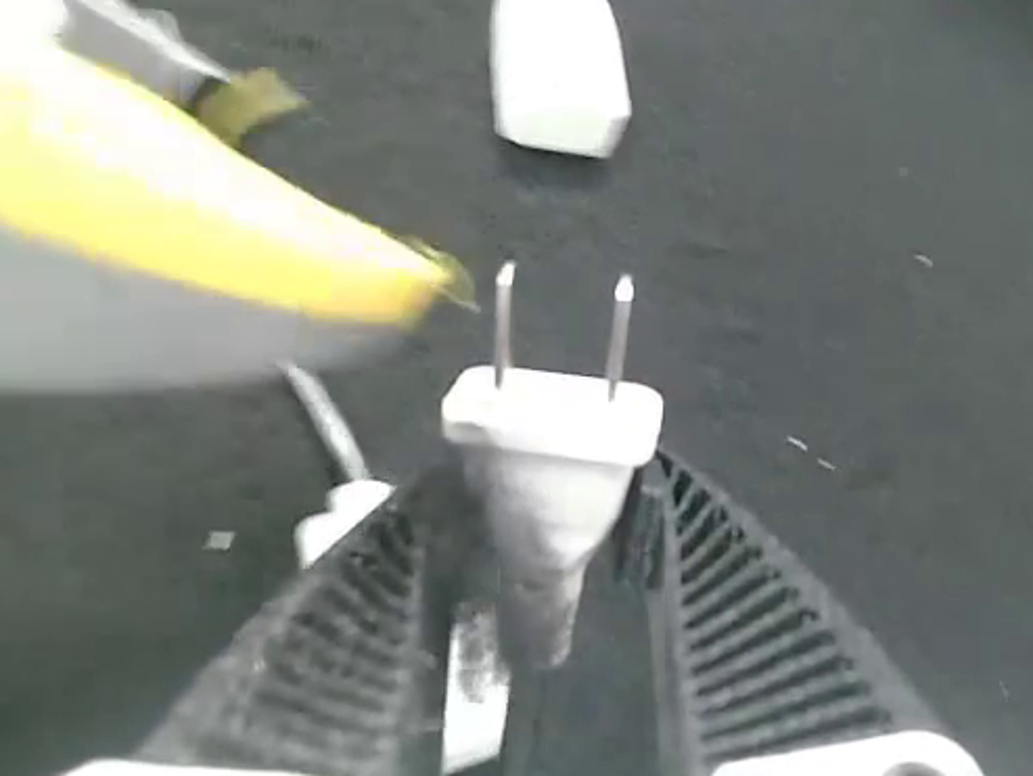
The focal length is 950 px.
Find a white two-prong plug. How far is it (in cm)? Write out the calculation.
Pixel: (555, 442)
Opposite edges: (442, 411), (625, 490)
Apparent size = sqrt((625 - 442)**2 + (490 - 411)**2) = 199 px
Physical size ~ 2.4 cm
Distance from the camera = focal length * physical size / apparent size = 950 * 2.4 / 199 = 11.5 cm
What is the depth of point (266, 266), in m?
0.088
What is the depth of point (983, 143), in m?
0.327
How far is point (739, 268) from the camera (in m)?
0.262
